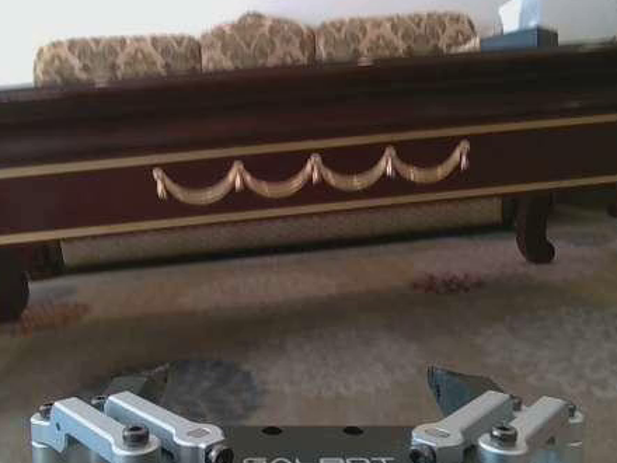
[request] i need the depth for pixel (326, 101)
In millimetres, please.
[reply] It's roughly 758 millimetres from the lens.
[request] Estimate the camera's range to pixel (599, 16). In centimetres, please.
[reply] Pixel (599, 16) sits about 295 centimetres away.
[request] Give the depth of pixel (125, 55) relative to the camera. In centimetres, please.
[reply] Roughly 239 centimetres from the viewpoint.
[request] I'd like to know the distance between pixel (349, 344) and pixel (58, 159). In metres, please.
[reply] Close to 0.65 metres.
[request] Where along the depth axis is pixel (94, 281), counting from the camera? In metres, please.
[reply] Roughly 1.81 metres.
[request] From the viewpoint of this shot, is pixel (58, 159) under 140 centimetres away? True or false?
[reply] True.
